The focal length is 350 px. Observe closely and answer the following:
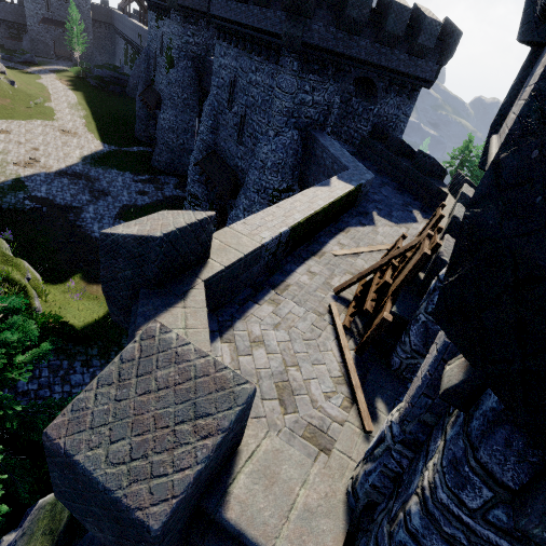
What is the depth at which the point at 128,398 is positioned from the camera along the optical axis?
132 inches

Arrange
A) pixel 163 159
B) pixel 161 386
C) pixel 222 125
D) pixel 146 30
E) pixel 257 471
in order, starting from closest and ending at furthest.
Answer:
pixel 161 386, pixel 257 471, pixel 222 125, pixel 163 159, pixel 146 30

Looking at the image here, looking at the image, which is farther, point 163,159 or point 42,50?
point 42,50

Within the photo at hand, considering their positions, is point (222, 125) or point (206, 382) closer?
point (206, 382)

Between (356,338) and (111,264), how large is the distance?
191 inches

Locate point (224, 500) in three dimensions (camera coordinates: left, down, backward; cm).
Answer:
(44, 217, -348)

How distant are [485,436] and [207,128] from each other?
25.8m

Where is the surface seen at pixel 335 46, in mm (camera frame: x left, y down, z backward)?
(-3006, -10856, -15856)

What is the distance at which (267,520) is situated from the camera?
3.40 meters

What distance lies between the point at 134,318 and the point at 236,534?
3.34 metres

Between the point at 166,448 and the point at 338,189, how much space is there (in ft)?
32.8

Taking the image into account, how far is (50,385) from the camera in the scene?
1434 cm

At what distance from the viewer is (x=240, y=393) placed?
335cm

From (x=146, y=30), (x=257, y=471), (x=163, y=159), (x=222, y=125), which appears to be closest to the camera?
(x=257, y=471)

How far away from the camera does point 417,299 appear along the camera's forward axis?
6.99m

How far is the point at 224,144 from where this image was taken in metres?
23.2

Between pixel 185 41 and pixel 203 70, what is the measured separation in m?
2.63

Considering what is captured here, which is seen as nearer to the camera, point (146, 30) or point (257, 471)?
point (257, 471)

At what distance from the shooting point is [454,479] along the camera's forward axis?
2.12 meters

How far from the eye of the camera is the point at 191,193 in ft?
89.2

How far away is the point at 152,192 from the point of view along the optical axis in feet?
103

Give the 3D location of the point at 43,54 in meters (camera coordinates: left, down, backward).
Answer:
(41.96, -40.45, -65.56)

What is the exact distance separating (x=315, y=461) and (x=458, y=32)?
75.4 feet
